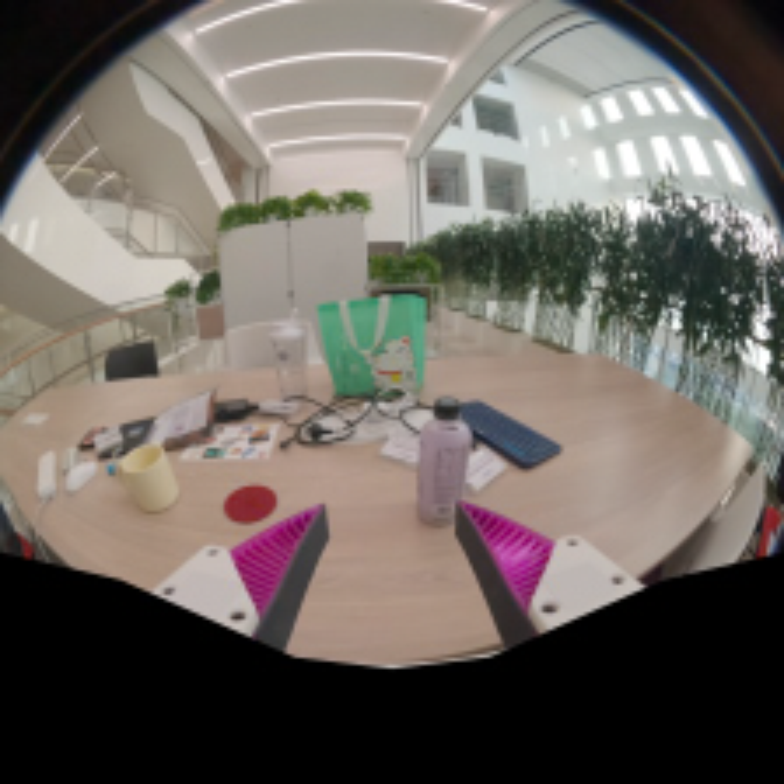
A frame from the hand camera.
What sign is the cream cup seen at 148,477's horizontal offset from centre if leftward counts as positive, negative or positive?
positive
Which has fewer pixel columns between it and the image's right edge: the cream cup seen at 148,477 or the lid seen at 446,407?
the lid
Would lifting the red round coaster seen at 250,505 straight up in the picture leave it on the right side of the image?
no
